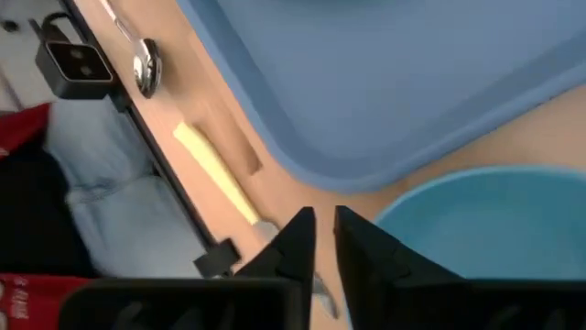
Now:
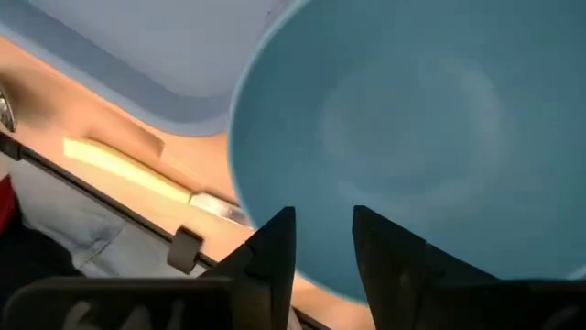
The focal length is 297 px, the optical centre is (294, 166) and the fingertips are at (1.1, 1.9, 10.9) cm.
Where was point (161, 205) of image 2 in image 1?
[225, 214]
